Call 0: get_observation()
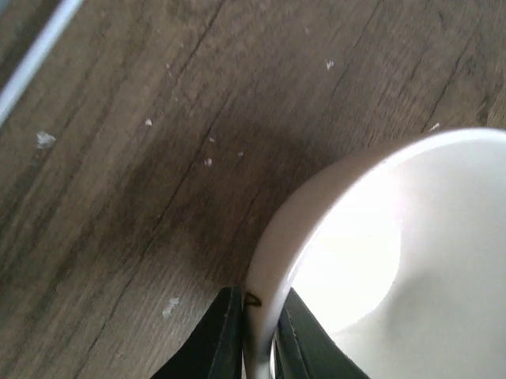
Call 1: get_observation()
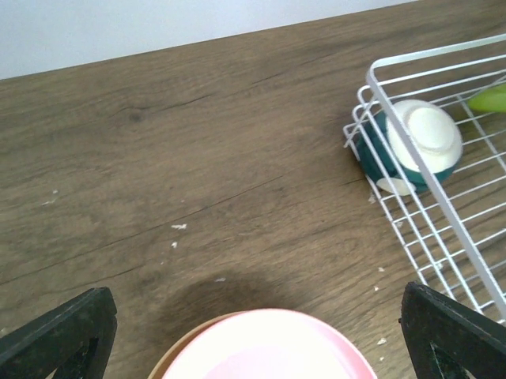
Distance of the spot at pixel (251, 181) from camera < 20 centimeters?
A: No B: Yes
A
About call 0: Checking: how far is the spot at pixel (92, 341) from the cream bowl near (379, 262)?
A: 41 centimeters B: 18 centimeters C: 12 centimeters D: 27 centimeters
C
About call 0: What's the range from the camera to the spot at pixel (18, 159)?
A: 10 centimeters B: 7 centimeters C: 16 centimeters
A
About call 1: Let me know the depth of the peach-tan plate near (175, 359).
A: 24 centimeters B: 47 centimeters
A
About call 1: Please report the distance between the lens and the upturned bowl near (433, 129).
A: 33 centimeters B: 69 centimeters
A
